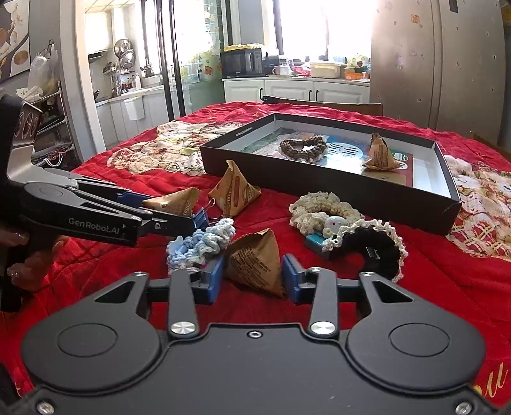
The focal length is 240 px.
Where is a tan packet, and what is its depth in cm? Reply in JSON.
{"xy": [233, 193], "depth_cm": 23.5}
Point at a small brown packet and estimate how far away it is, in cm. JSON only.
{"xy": [380, 159], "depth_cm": 27.9}
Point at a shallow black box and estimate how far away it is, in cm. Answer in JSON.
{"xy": [428, 206], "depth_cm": 18.0}
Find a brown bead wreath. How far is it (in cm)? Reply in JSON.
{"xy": [288, 146], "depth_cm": 32.5}
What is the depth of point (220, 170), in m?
0.308
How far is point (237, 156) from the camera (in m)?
0.280
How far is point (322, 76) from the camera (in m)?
1.696
